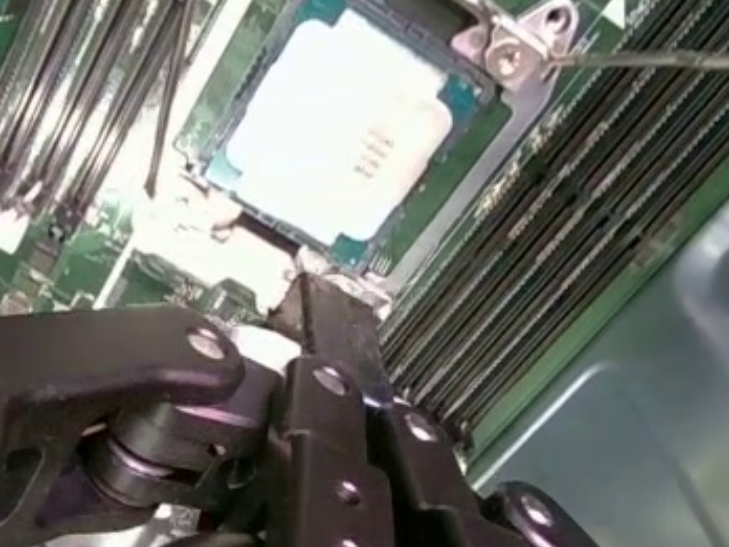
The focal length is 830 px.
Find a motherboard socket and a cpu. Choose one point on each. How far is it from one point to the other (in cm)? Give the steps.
Motherboard socket: at (510, 47), depth ≈ 18.6 cm
Cpu: at (355, 139), depth ≈ 19.8 cm
Offset in the image plane ≈ 3.8 cm
Depth offset = 19.8 − 18.6 = 1.2 cm
Straight-line distance = √(offset in the image plane² + depth offset²) = √(3.8² + 1.2²) = 4.0 cm
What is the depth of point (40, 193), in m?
0.21
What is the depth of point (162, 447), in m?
0.11
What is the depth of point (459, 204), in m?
0.21
